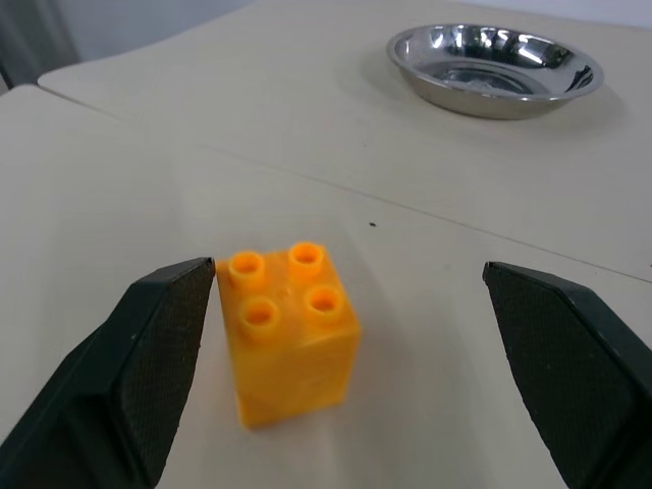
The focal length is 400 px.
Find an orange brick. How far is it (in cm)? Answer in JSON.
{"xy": [290, 335], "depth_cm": 9.8}
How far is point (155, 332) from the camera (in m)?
0.068
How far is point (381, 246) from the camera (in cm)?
17.6
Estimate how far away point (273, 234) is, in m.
0.180
